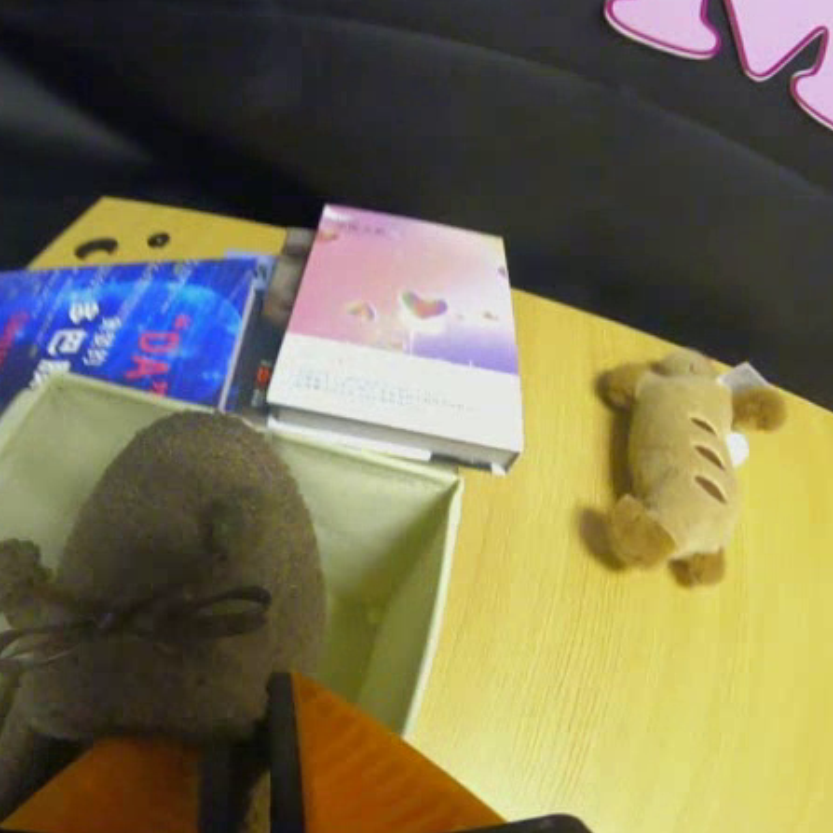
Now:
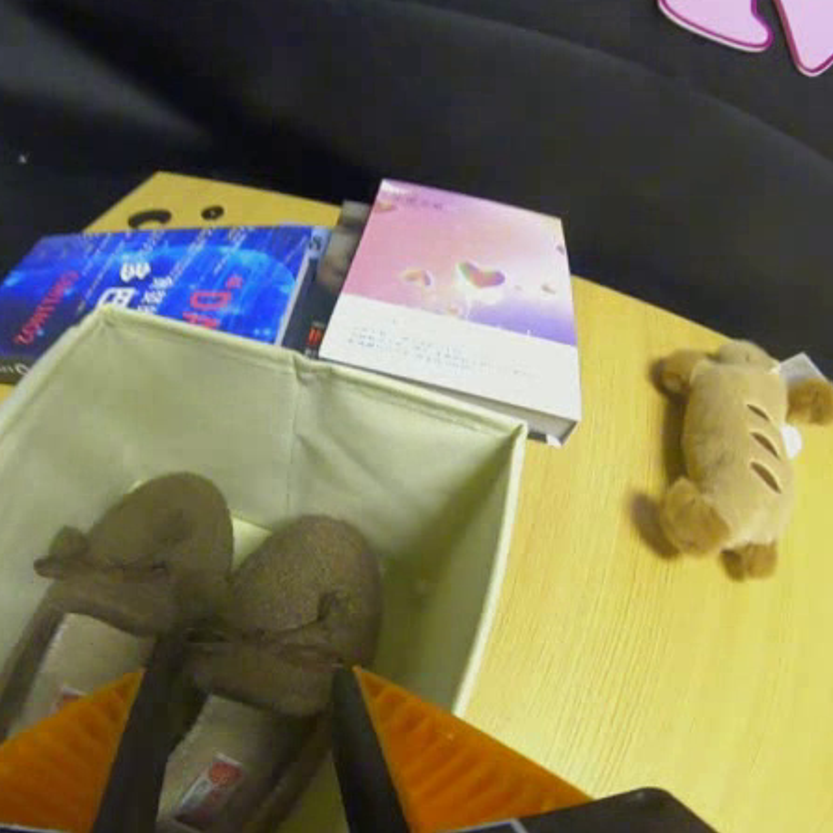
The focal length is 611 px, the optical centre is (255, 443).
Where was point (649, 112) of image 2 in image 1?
[594, 126]
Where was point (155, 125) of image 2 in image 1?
[101, 150]
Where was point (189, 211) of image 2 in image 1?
[135, 239]
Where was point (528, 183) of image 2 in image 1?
[474, 200]
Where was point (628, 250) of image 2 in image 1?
[573, 261]
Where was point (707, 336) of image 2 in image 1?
[652, 344]
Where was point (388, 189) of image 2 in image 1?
[330, 215]
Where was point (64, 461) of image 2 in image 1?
[24, 523]
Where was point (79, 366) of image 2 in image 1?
[34, 433]
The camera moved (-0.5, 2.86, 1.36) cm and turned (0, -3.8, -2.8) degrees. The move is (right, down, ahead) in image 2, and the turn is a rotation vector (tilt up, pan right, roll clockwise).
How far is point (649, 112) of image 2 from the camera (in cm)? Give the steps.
Match in image 1: (594, 126)
Lens distortion: too large to triangulate
Depth by eye ≈ 39.3 cm
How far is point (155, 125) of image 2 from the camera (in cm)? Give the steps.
Match in image 1: (101, 150)
Lens distortion: too large to triangulate
Depth by eye ≈ 66.8 cm
